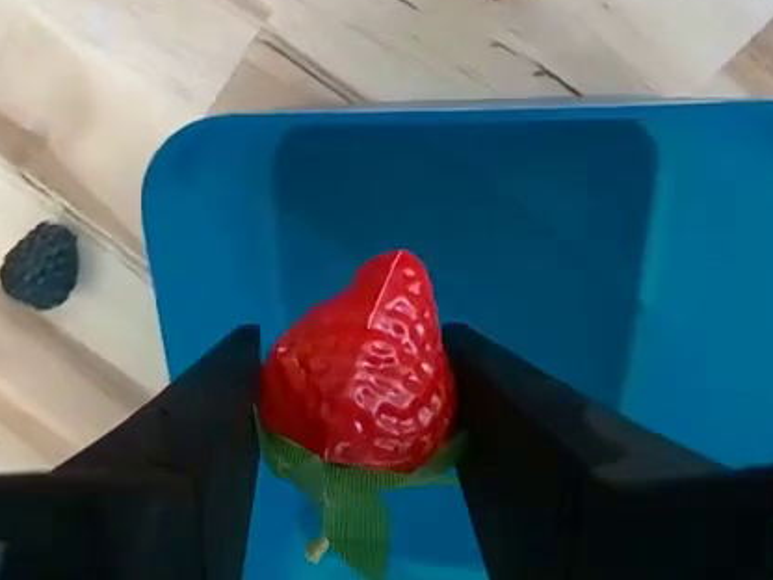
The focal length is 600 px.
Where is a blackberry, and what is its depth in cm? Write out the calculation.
Position in the image: (39, 263)
Edge pixels: (13, 299), (78, 234)
Span in pixels = √((78 - 13)² + (299 - 234)²) = 92 px
Physical span ≈ 2.8 cm
Depth = focal length × physical span / span in pixels = 600 × 2.8 / 92 = 18.3 cm
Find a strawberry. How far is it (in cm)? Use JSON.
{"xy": [359, 365], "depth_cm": 8.6}
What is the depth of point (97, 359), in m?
0.215
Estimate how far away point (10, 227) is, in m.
0.202
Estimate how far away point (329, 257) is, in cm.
18.5
